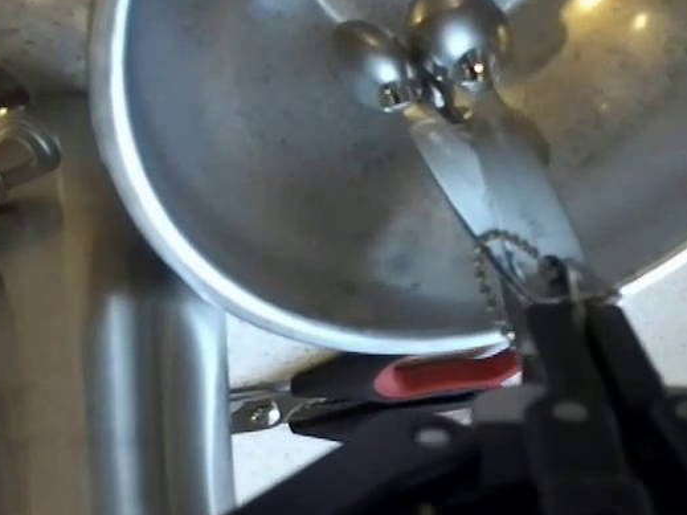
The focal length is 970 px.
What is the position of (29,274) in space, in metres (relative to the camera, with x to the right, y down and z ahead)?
(-0.077, 0.004, 0.244)

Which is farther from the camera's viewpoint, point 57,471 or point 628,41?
point 628,41

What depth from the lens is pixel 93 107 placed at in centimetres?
20.6

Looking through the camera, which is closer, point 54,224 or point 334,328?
point 54,224

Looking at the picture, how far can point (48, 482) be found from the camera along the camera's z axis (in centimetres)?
21.5

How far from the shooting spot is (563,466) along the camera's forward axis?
0.356ft

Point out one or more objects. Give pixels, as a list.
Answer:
- ring-joined measuring spoons (515, 175)

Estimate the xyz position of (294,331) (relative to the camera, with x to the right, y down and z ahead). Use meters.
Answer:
(-0.013, 0.020, 0.267)

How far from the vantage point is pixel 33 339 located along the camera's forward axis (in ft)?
0.775

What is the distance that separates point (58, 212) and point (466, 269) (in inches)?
4.78

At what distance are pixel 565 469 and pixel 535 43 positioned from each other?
0.221m

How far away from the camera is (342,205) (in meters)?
0.294

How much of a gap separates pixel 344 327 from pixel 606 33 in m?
0.124

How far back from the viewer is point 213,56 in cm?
25.8

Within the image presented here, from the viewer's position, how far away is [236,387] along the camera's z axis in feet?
1.330

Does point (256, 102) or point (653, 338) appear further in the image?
point (653, 338)

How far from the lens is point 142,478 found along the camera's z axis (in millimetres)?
218
